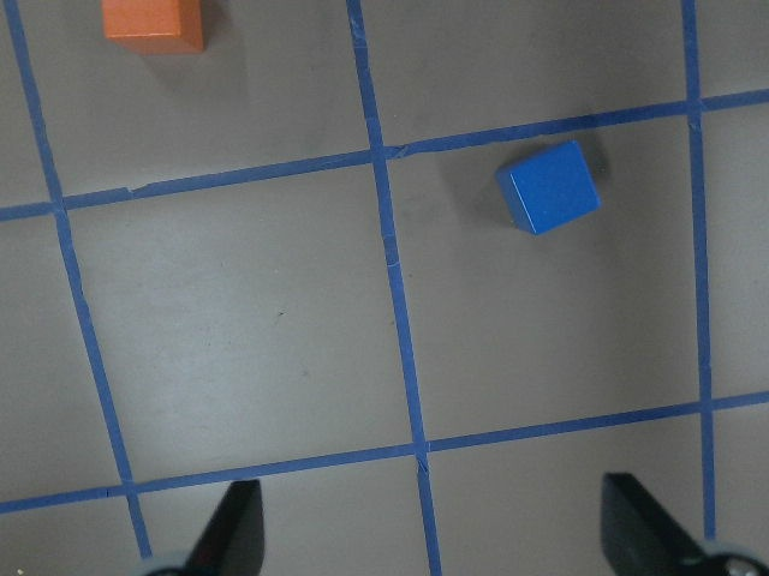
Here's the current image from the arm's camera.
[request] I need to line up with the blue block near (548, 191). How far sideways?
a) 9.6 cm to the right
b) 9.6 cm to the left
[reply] a
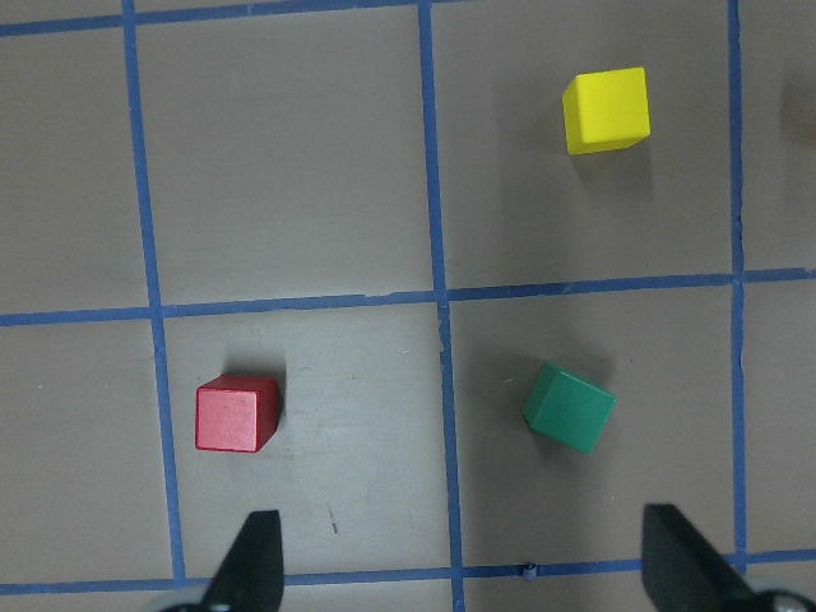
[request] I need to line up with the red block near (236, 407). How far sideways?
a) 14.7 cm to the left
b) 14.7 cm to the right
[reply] a
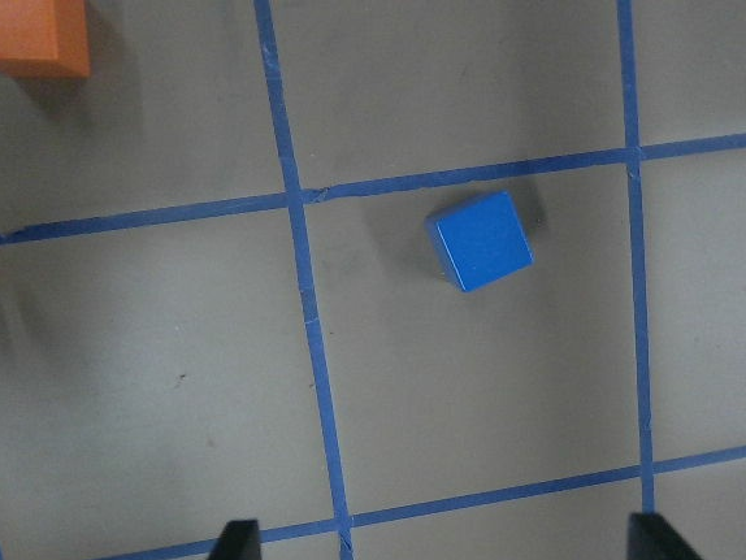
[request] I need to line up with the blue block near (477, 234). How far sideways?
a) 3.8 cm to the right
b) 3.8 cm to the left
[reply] a
